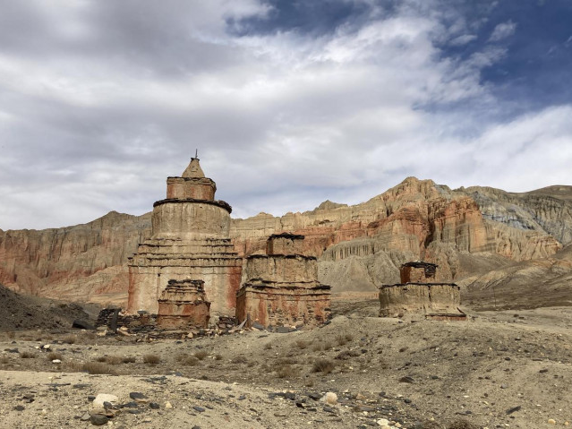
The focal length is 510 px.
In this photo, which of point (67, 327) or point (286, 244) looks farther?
point (67, 327)

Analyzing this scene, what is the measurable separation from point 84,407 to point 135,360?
1035 cm

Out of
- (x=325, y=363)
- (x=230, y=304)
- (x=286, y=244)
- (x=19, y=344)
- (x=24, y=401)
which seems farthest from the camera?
(x=230, y=304)

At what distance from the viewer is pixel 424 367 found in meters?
13.7

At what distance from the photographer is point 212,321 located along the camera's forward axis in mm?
30635

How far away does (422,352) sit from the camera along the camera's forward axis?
593 inches

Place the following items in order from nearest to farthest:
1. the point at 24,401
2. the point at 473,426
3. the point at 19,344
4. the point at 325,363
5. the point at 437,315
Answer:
the point at 24,401 → the point at 473,426 → the point at 325,363 → the point at 19,344 → the point at 437,315

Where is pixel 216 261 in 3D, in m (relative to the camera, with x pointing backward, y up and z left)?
(-36.58, -3.43, 5.04)

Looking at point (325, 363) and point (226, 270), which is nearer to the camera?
point (325, 363)

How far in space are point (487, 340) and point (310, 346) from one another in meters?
6.03

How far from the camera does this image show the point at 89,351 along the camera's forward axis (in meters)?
18.6

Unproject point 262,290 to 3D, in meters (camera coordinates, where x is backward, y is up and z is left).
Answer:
(-28.07, -4.21, 1.29)

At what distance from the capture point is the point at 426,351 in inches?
592

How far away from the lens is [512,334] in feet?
50.0

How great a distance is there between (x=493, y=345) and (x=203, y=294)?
1821cm

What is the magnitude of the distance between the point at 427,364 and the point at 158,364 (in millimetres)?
8651

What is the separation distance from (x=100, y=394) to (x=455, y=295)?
20552 mm

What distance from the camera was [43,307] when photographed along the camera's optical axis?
4336 cm

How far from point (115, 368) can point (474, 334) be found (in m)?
10.9

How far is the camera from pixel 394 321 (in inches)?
739

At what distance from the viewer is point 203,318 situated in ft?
93.2

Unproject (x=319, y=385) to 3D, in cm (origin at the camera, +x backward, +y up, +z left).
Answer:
(-1308, -440, -85)

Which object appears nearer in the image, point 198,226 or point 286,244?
point 286,244
